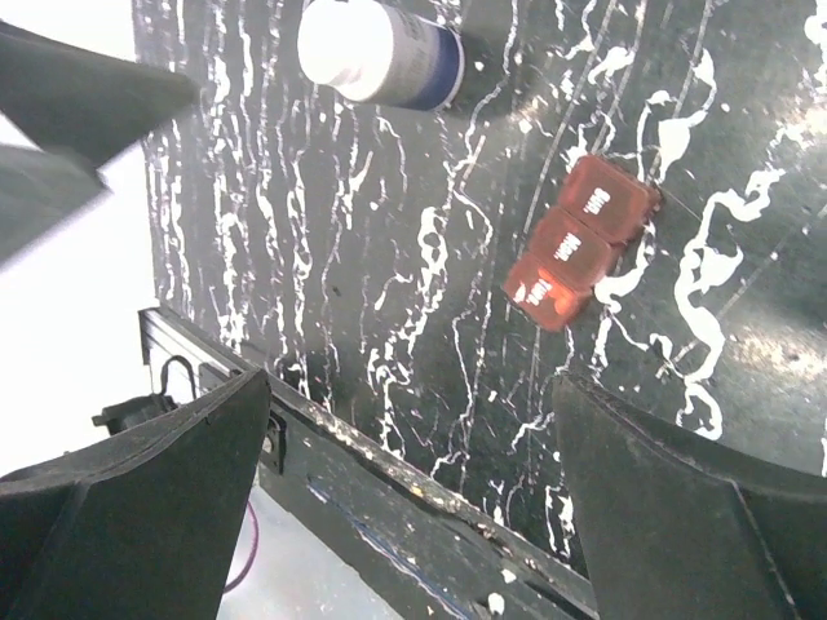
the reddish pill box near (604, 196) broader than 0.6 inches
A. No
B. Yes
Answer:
B.
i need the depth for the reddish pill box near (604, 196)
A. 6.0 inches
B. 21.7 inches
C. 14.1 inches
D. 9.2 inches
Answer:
D.
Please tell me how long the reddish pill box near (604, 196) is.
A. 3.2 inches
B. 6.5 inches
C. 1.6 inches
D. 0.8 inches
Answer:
C.
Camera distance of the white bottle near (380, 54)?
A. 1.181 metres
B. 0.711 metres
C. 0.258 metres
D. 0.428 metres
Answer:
C.
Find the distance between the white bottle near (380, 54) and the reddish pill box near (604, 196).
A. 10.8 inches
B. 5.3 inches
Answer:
B.
